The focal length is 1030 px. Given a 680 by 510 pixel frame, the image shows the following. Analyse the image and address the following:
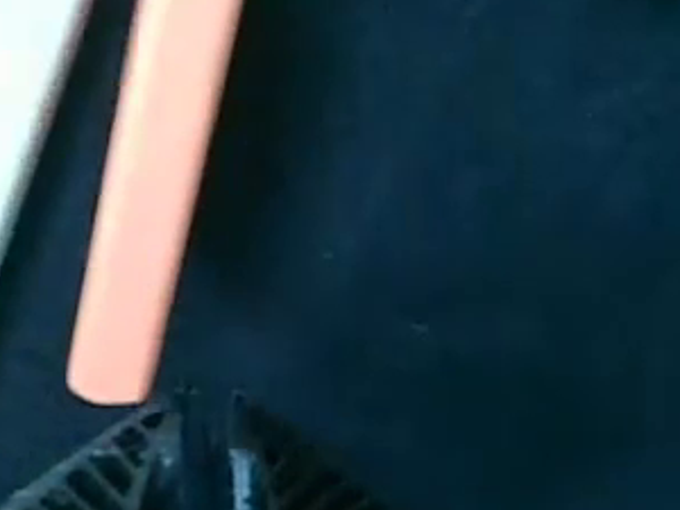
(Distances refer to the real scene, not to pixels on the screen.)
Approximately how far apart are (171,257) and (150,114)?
0.050 feet

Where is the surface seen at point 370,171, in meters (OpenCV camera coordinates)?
(0.004, -0.011, 0.136)

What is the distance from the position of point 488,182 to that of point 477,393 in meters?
0.03

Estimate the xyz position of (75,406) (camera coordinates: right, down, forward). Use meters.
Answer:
(-0.038, 0.022, 0.144)

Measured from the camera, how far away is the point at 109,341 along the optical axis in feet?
0.36

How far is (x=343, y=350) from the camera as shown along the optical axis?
144 millimetres

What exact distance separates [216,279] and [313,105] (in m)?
0.03

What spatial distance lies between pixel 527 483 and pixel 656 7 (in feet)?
0.23

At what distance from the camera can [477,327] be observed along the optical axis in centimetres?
14.4

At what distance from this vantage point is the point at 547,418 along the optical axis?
0.490 ft

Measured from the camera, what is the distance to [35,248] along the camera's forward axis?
13.6 cm

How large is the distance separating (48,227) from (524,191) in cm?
6.3

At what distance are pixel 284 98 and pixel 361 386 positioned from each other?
0.139 feet

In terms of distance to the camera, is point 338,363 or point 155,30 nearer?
point 155,30

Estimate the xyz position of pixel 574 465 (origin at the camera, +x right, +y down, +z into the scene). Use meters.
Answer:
(0.034, 0.031, 0.152)

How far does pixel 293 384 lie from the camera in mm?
145

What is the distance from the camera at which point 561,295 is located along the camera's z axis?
0.14 m

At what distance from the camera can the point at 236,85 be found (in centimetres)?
13.1

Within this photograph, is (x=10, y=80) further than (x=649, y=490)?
No

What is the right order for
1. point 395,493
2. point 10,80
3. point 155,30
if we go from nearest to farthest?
point 155,30
point 10,80
point 395,493

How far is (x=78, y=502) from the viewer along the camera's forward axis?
10.7 centimetres

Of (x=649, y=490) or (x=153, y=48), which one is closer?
(x=153, y=48)

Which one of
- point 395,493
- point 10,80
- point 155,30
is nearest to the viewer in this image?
point 155,30
